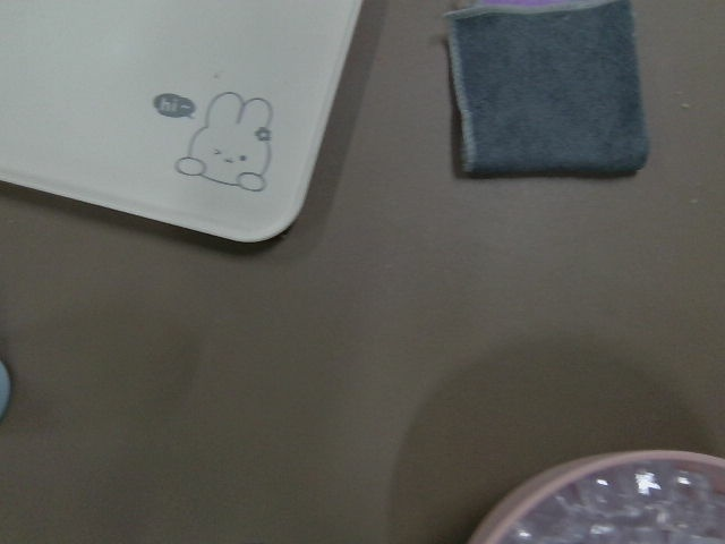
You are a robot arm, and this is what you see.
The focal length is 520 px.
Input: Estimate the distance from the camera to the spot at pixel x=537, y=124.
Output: It's about 34.4 centimetres away.
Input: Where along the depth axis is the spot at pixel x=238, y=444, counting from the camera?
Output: Roughly 32.0 centimetres.
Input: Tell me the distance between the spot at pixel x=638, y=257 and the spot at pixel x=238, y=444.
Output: That's roughly 28.1 centimetres.
